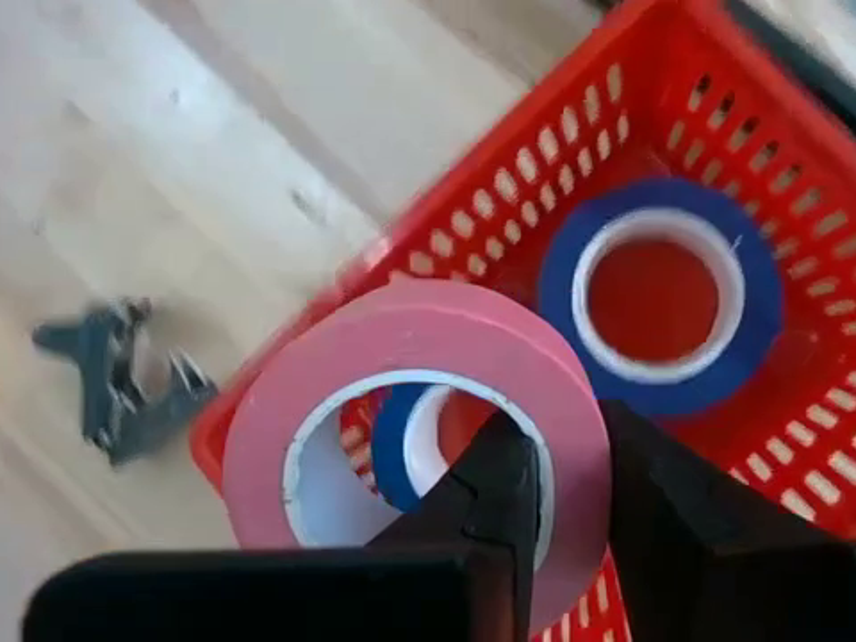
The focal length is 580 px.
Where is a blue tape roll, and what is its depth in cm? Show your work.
Location: (674, 398)
Opposite edges: (599, 198), (732, 393)
Size in the image = √((732 − 599)² + (393 − 198)²) = 236 px
Real size ≈ 5.7 cm
Depth = focal length × real size / size in the image = 580 × 5.7 / 236 = 14.0 cm
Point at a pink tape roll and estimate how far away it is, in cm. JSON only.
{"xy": [428, 330], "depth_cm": 8.8}
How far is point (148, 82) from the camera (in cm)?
19.9
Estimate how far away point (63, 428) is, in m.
0.20
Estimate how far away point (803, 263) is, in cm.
14.6
